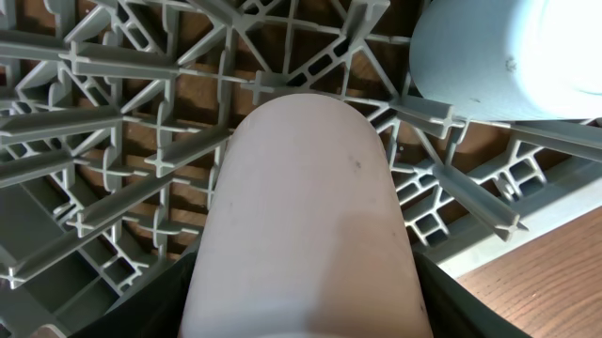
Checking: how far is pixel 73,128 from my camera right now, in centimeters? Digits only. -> 16.7
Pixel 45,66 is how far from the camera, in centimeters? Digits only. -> 20.0
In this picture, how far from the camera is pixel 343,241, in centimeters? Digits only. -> 7.3
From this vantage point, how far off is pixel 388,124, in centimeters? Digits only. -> 19.3
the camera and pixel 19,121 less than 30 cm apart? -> yep
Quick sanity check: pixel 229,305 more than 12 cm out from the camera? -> nope
